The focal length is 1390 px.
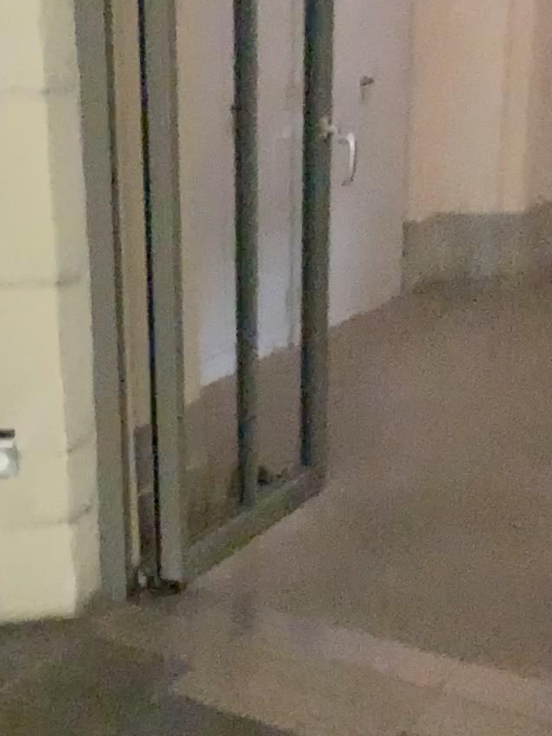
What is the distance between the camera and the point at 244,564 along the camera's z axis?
3623mm

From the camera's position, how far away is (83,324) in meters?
3.15

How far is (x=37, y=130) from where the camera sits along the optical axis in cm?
299

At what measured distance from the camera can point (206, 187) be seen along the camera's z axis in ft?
13.0

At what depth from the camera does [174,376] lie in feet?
12.0

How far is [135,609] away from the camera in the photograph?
3.35m

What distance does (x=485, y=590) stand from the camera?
11.4ft

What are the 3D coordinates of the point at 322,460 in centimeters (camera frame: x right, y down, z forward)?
(15, 29, 437)

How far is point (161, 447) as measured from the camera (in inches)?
141

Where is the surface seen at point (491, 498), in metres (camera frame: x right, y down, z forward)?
(0.62, 0.38, 4.06)

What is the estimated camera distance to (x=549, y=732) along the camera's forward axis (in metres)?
2.80
